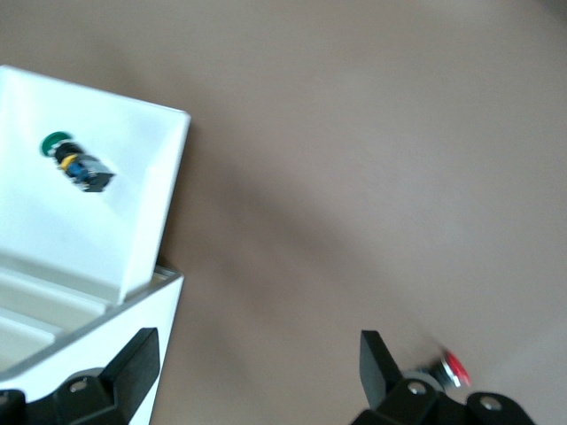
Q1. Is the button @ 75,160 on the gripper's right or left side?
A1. left

